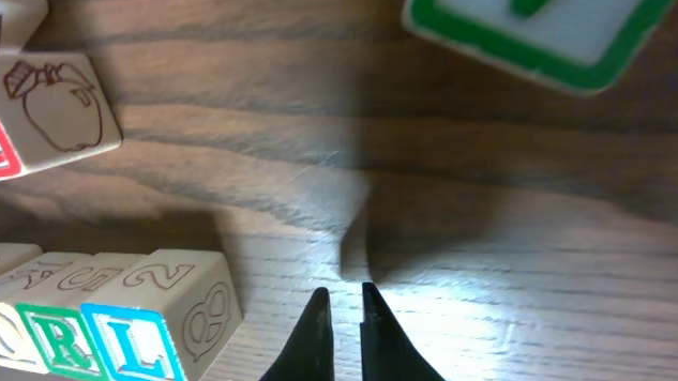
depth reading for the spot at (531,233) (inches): 3.4
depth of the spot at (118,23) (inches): 3.8
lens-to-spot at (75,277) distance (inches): 4.6
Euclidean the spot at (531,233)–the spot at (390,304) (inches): 1.7
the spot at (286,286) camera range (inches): 4.5
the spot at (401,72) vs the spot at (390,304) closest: spot at (401,72)
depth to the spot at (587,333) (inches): 3.6
